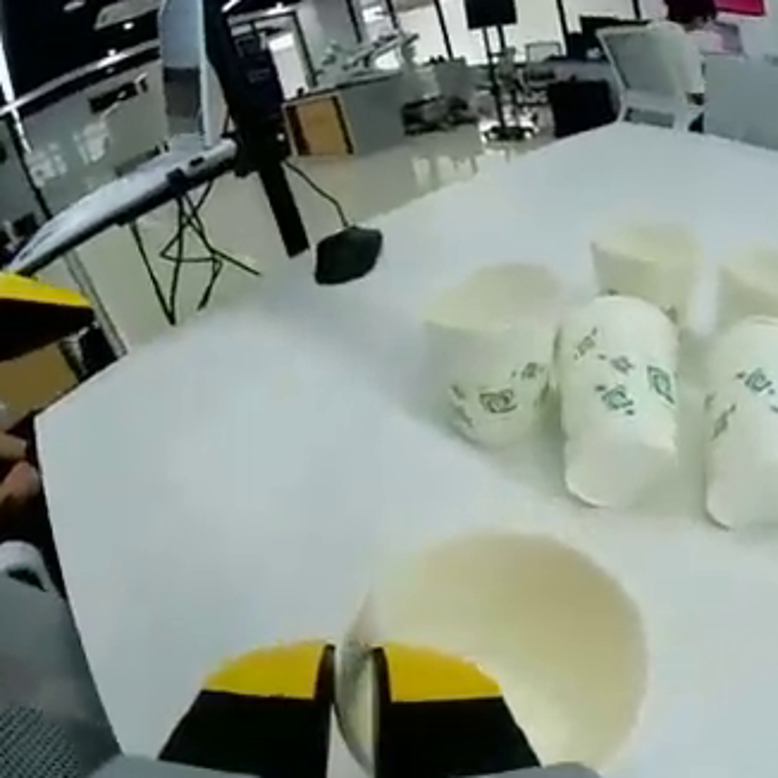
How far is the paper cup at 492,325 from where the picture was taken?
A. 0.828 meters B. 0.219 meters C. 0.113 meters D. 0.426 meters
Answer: B
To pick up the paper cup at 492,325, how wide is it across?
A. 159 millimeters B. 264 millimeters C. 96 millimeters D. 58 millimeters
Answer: D
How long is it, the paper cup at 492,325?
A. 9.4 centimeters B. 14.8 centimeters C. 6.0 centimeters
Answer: A
